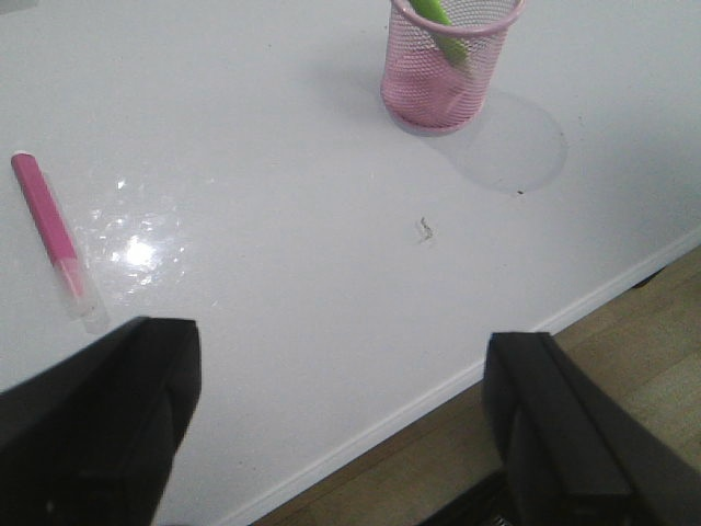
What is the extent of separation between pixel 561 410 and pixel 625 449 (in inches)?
0.42

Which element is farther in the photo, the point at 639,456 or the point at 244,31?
the point at 244,31

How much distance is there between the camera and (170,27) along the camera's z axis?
0.444 m

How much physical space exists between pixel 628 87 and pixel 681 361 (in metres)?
0.884

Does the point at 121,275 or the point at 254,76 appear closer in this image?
the point at 121,275

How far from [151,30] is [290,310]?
0.270m

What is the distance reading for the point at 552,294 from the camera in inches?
13.75

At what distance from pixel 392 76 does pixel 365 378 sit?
0.210 m

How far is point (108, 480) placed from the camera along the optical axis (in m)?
0.070

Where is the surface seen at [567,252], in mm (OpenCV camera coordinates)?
(145, 9, 362)

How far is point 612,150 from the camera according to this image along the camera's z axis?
401mm

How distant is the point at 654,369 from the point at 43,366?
1116mm

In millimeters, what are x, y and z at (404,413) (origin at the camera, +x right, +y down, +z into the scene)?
(31, 102, 313)

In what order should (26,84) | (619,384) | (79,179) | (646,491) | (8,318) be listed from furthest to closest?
(619,384), (26,84), (79,179), (8,318), (646,491)

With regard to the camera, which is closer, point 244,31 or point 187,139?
point 187,139

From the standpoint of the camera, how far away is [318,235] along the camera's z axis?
0.363 meters

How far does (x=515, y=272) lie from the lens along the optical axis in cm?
35.5

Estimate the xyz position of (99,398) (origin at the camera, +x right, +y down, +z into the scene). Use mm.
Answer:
(-39, 25, 83)

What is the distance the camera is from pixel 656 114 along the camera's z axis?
417 mm

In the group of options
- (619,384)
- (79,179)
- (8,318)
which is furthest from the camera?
(619,384)

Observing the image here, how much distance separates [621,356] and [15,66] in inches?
43.95

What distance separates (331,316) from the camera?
0.338m

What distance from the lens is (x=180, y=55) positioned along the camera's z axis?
1.414ft
